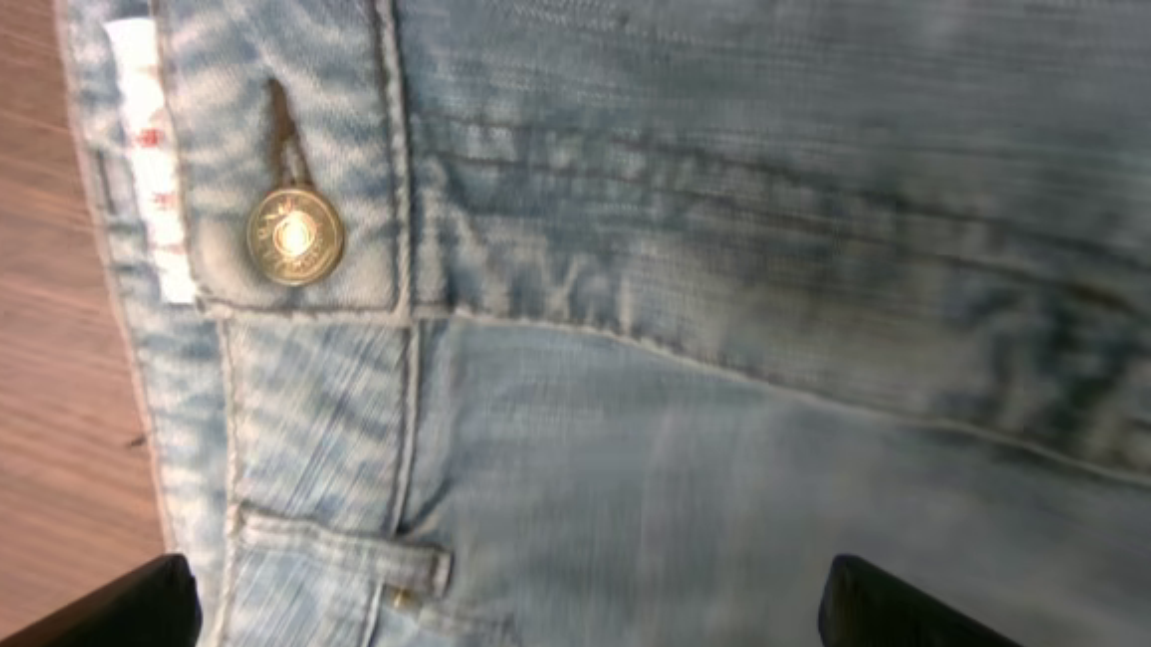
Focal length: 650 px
In this photo, with respect to the jeans @ (715,339), does the brass button @ (295,221) appear left or right?
A) right
B) left
B)
Compared with 0.9cm, is the brass button @ (295,221) narrower?
A) No
B) Yes
A)
To be placed on the brass button @ (295,221), does the jeans @ (715,339) have to go down or up in the frame?
A) up
B) down
A)
